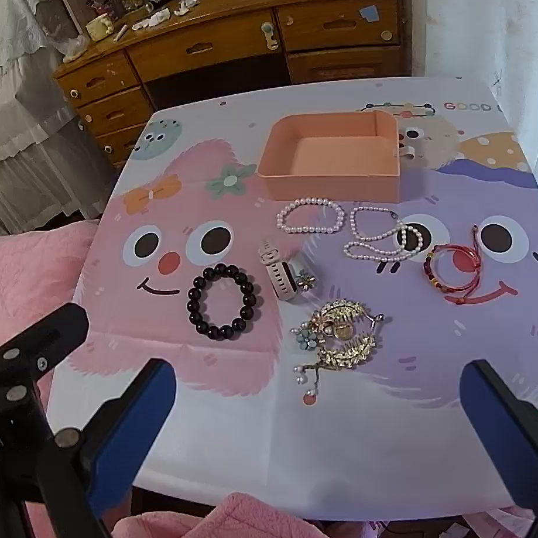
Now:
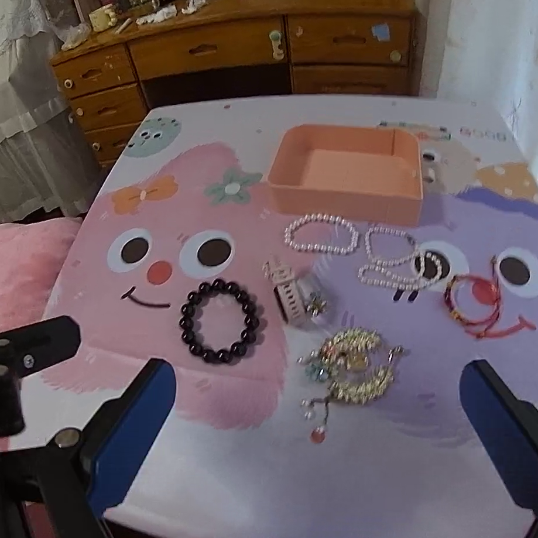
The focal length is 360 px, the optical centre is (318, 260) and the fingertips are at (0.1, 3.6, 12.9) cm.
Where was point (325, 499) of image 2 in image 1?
[319, 455]
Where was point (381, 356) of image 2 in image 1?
[365, 324]
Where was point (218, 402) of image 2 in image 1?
[223, 373]
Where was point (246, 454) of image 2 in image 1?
[249, 417]
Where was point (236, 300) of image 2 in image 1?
[235, 281]
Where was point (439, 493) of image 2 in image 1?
[425, 451]
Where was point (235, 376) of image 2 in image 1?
[237, 349]
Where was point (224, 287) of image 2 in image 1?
[225, 270]
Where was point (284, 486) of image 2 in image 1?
[283, 445]
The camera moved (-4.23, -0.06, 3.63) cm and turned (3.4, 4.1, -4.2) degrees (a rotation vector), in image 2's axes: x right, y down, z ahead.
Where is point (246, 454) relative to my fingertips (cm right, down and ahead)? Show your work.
In image 1: (249, 417)
Lens distortion: large, but it mostly cancels out here
With the camera's turn undone = (249, 417) rotated by (-3.4, -4.1, 4.2) degrees = (207, 439)
Disparity in x = 207 - 246 = -39 px
Pixels from centre = 207 - 318 = -111 px
Depth = (focal length · move right - pixels from centre · move ahead) / disparity = (360 · (-4.23) - (-111) · 3.63) / (-39) = (-1522.8 - (-402.93)) / (-39) = -1119.87 / (-39) = 28.7 cm
Right of the camera ≈ -6.5 cm
Down from the camera ≈ 17.6 cm
From the fingertips = (right, down, depth) - fingertips = (-6.5, 17.6, 28.7) - (0.1, 3.6, 12.9) = (-6.6, 14.0, 15.8) cm
Between the fingers? no
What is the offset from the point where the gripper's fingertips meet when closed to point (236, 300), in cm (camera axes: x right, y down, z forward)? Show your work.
In image 1: (235, 281)
Lens distortion: small
With the camera's turn undone = (235, 281) rotated by (-3.4, -4.1, 4.2) degrees = (205, 296)
Disparity in x = 205 - 236 = -31 px
Pixels from centre = 205 - 318 = -113 px
Depth = (focal length · move right - pixels from centre · move ahead) / disparity = (360 · (-4.23) - (-113) · 3.63) / (-31) = (-1522.8 - (-410.19)) / (-31) = -1112.61 / (-31) = 35.9 cm
Right of the camera ≈ -8.3 cm
Down from the camera ≈ 4.1 cm
From the fingertips = (right, down, depth) - fingertips = (-8.3, 4.1, 35.9) - (0.1, 3.6, 12.9) = (-8.4, 0.5, 23.0) cm
Between the fingers? no
